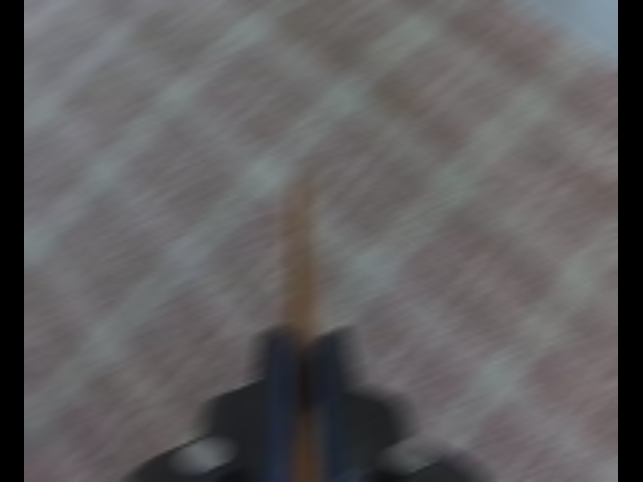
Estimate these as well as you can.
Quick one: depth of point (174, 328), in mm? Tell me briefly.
Looking through the camera, point (174, 328) is about 173 mm away.
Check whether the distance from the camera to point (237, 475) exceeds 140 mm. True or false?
false
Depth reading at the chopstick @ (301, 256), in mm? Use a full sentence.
From the viewpoint of this photo, the chopstick @ (301, 256) is 155 mm away.
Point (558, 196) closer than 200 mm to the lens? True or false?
true
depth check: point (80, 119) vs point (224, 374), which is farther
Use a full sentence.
Between point (224, 374) and point (80, 119), the one that lies farther from the camera is point (80, 119).
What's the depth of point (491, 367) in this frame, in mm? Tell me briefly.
The depth at point (491, 367) is 153 mm.
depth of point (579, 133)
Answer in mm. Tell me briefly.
In camera coordinates, point (579, 133) has a depth of 167 mm.
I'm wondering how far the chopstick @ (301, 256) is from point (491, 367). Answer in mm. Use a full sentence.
The distance separating point (491, 367) and the chopstick @ (301, 256) is roughly 62 mm.
